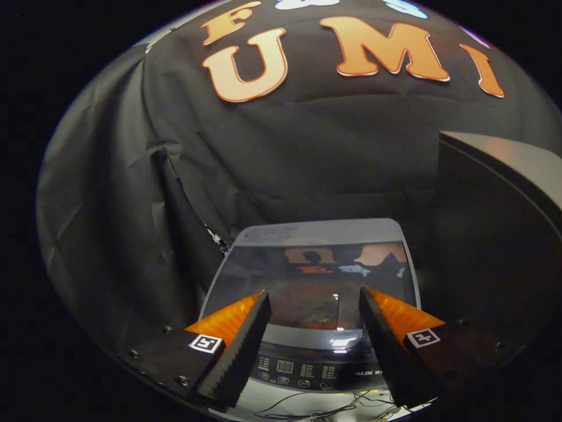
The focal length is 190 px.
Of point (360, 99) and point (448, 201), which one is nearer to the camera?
point (448, 201)

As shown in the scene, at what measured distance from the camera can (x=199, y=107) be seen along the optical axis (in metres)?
0.60

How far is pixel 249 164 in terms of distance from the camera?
0.72 m

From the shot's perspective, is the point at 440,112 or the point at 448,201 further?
the point at 440,112

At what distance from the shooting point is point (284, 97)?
1.643 ft

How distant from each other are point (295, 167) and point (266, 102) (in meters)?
0.28

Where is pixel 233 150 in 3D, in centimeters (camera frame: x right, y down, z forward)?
(-18.8, -26.6, 69.5)

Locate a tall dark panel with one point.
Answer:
[496,235]

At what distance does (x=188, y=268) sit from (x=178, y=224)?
231 mm

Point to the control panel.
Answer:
(308,371)

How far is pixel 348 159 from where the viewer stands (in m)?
0.58

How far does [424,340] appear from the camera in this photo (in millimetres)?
48

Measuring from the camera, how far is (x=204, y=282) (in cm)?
85.7

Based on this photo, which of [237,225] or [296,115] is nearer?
[296,115]

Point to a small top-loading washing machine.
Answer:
(314,293)

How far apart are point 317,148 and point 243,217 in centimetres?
51.8

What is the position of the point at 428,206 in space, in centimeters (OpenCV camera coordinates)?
(56.3, -2.6, 58.4)

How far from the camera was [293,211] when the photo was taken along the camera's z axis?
2.637ft

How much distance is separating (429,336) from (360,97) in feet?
2.01

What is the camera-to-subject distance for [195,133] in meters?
0.68
